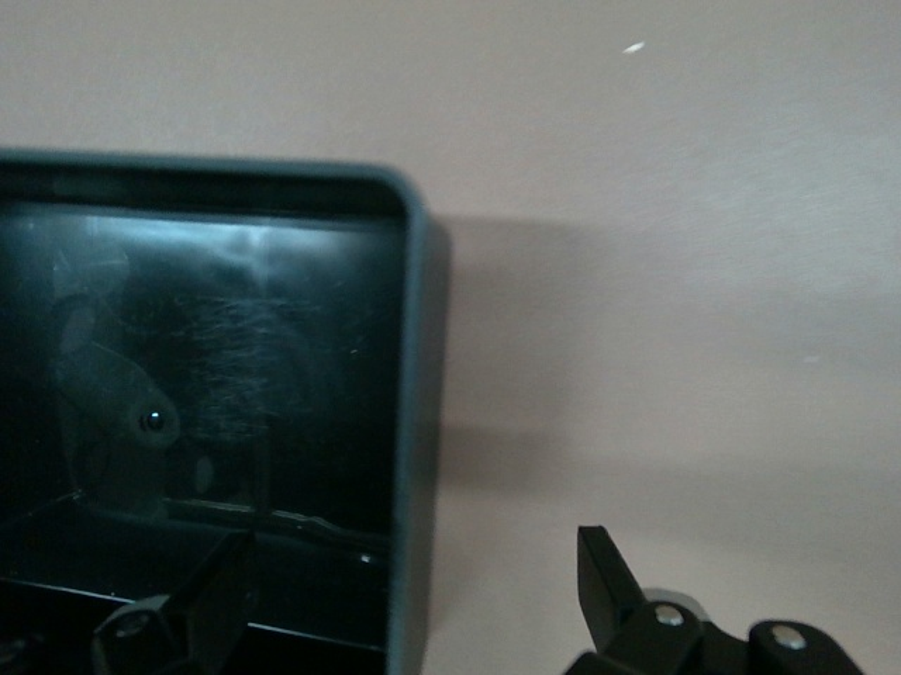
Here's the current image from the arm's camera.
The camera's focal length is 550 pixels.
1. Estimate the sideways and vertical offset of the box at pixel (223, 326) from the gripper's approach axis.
101 mm to the left, 54 mm up
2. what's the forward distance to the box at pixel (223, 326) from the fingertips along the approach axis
approx. 108 mm
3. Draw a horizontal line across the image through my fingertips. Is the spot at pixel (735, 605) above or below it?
below
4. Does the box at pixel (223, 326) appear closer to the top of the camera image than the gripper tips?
yes
